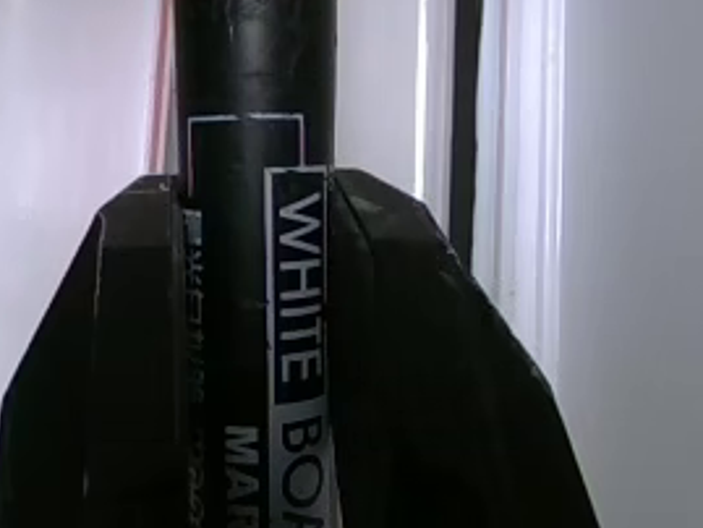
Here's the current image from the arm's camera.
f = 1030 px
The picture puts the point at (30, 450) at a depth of 3 inches.
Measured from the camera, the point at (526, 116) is 6 inches away.
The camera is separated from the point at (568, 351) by 6 inches.
